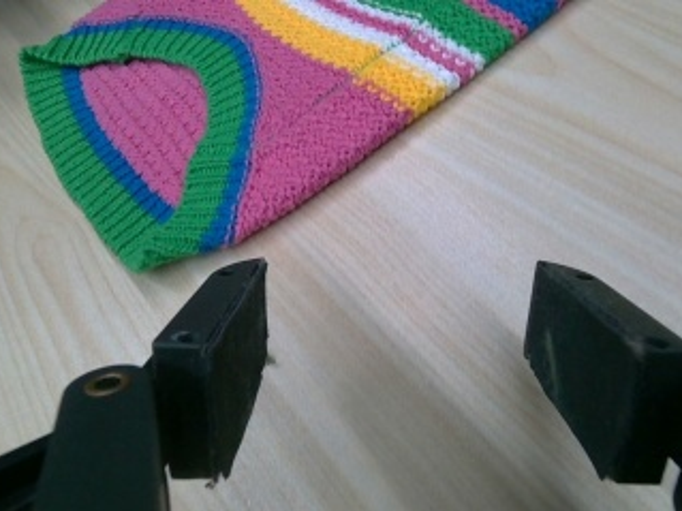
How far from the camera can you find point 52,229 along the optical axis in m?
0.174

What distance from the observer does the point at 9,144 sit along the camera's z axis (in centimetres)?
20.3

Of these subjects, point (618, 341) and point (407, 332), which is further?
point (407, 332)

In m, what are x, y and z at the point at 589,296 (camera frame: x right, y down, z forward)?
(0.041, 0.007, 0.076)

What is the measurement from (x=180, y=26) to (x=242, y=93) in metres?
0.056

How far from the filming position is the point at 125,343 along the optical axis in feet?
0.473

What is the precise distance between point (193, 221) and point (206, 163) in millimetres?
23

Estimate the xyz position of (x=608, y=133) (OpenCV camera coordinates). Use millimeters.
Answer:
(78, -36, 133)

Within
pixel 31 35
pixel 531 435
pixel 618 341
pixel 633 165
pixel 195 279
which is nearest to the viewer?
pixel 618 341

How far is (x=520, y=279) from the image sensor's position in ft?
0.398

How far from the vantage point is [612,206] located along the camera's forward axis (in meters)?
0.124

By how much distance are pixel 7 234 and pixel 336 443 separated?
0.495ft

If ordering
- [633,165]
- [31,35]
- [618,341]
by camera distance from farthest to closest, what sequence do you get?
[31,35], [633,165], [618,341]

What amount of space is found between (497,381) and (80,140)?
0.582ft

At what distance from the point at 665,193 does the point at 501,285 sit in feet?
0.167

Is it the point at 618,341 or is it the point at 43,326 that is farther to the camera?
the point at 43,326

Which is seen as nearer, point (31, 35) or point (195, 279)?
point (195, 279)

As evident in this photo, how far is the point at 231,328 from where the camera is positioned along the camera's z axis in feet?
0.246

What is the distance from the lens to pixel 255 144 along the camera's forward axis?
0.157 metres

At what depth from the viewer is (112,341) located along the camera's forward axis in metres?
0.146

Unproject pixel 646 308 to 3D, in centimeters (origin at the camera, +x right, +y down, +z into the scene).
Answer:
(7.4, 1.3, 10.9)

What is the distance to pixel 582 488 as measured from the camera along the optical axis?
0.322 feet

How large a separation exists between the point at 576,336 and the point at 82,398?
0.075 m
